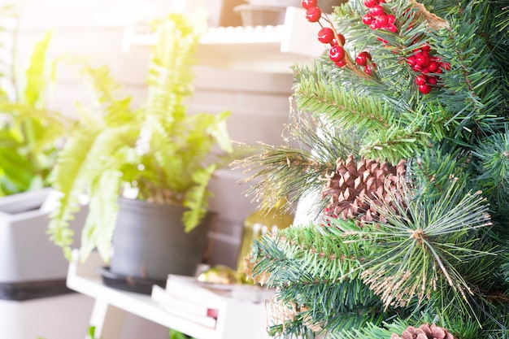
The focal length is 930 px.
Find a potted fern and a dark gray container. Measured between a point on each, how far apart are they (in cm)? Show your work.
Potted fern: at (144, 162), depth ≈ 160.4 cm
Dark gray container: at (155, 241), depth ≈ 157.5 cm
Offset in the image plane ≈ 13.5 cm
Depth offset = 160.4 - 157.5 = 2.9 cm
Distance = √(offset in the image plane² + depth offset²) = √(13.5² + 2.9²) = 13.8 cm
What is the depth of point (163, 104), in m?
1.597
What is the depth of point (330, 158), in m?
1.088
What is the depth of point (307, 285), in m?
1.017
